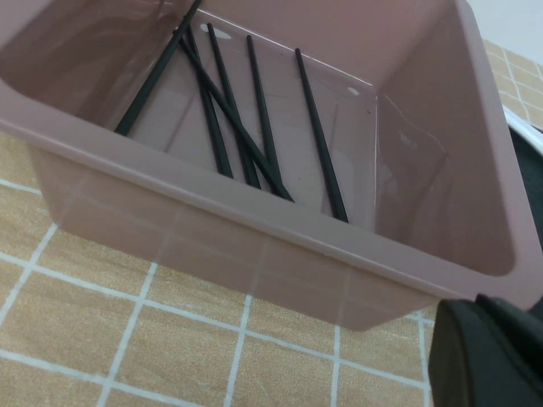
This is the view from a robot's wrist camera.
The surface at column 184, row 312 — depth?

0.23 m

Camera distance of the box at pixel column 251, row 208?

0.16 m

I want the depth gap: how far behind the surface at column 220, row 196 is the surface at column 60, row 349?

0.04 m

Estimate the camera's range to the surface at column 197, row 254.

0.22 m

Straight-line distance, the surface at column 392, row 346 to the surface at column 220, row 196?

0.15 m

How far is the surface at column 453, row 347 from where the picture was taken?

0.10 m

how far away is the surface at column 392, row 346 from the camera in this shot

0.26 m

